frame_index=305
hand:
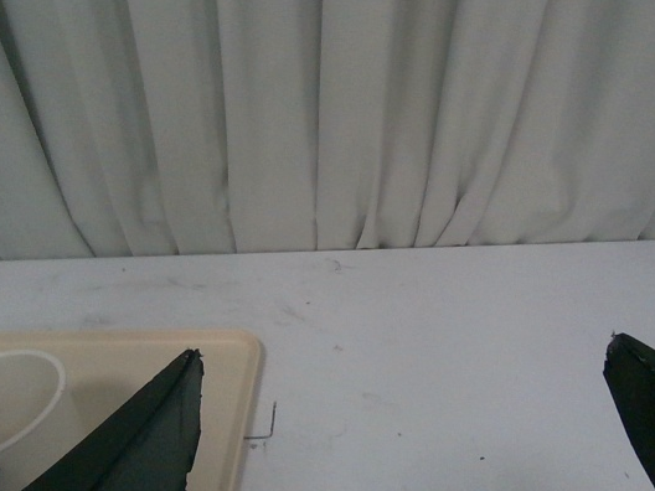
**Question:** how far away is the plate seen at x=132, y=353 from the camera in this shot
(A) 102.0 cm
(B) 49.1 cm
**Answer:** B

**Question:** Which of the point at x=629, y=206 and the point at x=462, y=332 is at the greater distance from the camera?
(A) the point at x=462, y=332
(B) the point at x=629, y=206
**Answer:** B

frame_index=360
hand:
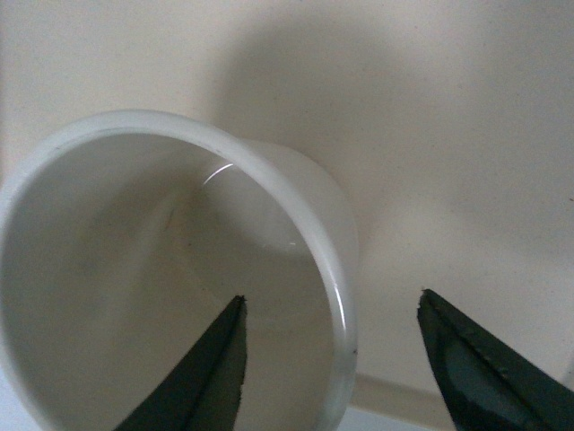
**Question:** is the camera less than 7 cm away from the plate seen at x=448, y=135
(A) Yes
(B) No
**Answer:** B

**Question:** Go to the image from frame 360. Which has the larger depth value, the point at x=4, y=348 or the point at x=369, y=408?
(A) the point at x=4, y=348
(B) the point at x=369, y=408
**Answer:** B

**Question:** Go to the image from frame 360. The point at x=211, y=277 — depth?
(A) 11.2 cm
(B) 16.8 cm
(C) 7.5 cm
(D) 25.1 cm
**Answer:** B

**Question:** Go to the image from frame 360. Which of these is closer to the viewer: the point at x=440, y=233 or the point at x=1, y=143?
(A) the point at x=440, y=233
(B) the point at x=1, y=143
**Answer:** A

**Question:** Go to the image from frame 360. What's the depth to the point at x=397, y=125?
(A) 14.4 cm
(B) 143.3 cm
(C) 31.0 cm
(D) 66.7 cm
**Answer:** A

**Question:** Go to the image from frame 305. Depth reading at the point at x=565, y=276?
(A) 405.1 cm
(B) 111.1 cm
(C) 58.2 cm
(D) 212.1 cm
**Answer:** C

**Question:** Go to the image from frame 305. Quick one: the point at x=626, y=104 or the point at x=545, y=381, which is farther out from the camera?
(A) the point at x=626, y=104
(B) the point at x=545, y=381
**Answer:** A

